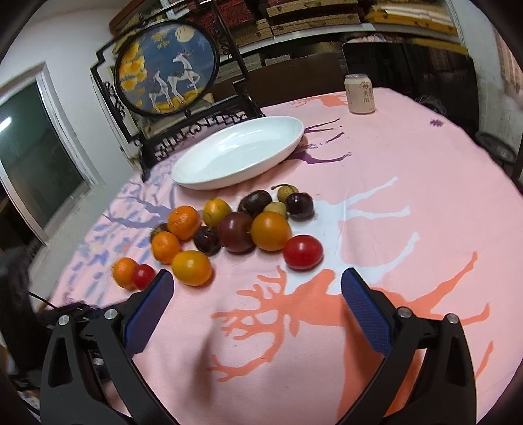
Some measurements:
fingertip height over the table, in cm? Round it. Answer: About 4 centimetres
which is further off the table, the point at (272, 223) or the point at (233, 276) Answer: The point at (272, 223)
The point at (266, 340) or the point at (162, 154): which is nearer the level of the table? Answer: The point at (266, 340)
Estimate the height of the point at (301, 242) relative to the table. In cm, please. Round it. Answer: About 2 centimetres
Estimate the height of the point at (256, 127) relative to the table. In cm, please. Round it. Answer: About 2 centimetres
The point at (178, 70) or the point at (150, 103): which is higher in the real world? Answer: The point at (178, 70)
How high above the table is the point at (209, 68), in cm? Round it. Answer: About 20 centimetres
